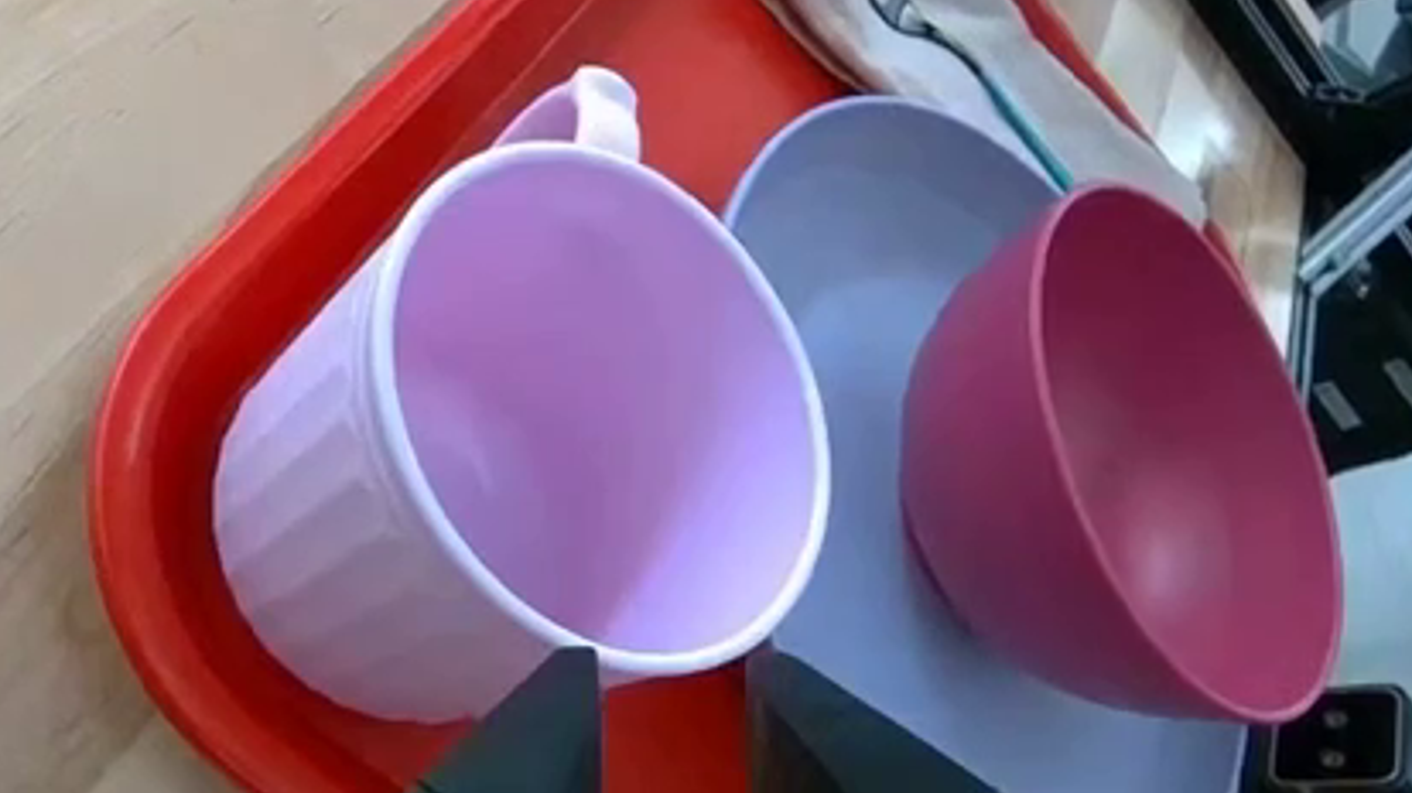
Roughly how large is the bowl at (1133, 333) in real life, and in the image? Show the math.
Actual size: about 12.7 cm
Edge pixels: (998, 252), (1232, 720)
Size in pixels = sqrt((1232 - 998)^2 + (720 - 252)^2) = 523 px
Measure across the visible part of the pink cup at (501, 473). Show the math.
Actual size: about 11.0 cm
Edge pixels: (261, 641), (769, 287)
Size in pixels = sqrt((769 - 261)^2 + (641 - 287)^2) = 619 px
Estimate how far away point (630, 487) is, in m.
0.23
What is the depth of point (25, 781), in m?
0.19
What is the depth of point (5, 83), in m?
0.23
